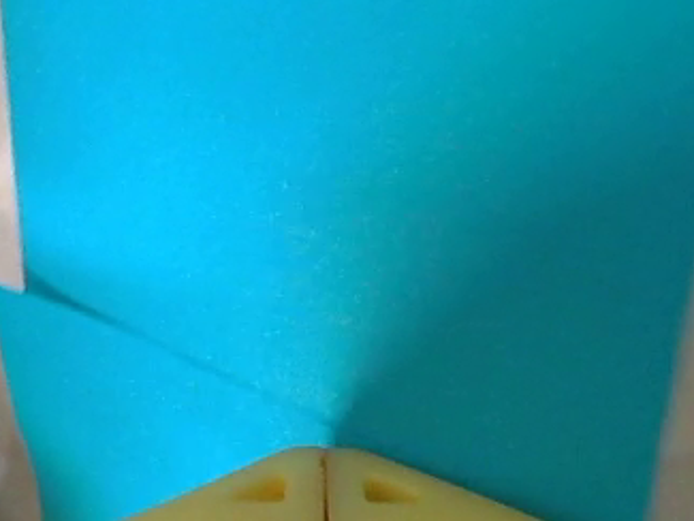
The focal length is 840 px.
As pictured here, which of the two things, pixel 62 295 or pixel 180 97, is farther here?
pixel 62 295

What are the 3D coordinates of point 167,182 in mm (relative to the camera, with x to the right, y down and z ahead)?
(-23, -10, 105)

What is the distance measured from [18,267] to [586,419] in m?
0.100

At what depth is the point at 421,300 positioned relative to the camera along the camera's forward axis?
82 mm

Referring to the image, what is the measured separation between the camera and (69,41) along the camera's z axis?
112 millimetres

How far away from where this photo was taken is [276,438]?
102 millimetres

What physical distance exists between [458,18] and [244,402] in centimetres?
5.6

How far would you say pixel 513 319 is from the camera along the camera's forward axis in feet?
0.247

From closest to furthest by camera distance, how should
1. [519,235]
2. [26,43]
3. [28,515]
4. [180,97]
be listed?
[519,235] → [180,97] → [26,43] → [28,515]

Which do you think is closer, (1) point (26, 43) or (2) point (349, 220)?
(2) point (349, 220)

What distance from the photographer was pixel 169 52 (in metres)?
0.098

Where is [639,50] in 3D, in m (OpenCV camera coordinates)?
(0.022, -0.016, 0.061)

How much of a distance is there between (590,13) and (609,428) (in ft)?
0.112

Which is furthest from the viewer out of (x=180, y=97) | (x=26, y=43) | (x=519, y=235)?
(x=26, y=43)

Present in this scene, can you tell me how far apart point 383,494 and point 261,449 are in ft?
0.082

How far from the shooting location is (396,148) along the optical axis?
0.079m

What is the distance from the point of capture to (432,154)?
3.01 inches

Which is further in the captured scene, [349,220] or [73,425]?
[73,425]

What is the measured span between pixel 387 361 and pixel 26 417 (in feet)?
0.288

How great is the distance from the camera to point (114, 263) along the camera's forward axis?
0.117 metres

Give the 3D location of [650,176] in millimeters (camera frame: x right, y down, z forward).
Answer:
(23, -6, 64)

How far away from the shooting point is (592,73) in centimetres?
6.4
